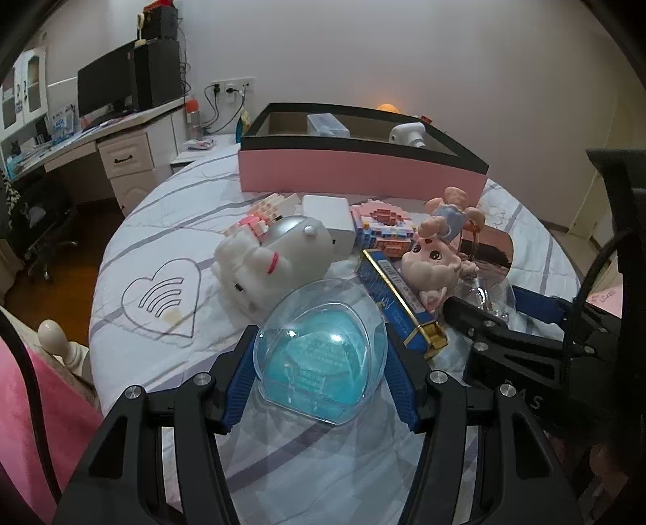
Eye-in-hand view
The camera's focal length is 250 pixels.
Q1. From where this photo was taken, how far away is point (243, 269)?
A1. About 11.0 cm.

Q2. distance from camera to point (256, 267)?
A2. About 11.1 cm.

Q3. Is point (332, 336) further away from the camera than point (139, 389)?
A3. Yes.

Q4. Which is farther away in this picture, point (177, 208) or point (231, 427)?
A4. The more distant is point (177, 208).

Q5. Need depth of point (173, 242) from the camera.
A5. 17.1 cm or so.

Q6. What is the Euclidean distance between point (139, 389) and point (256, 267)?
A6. I get 7.2 cm.

